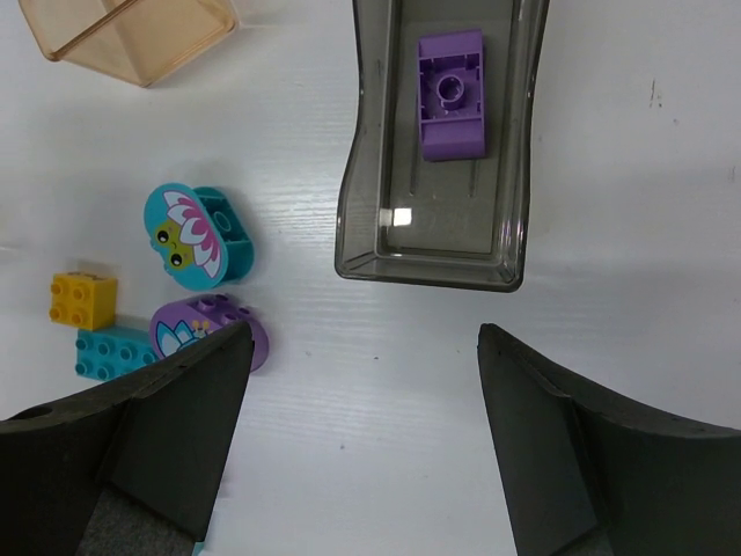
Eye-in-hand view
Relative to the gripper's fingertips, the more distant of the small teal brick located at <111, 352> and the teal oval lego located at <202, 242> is the small teal brick.
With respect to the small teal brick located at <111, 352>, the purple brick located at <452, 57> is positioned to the right in the frame.
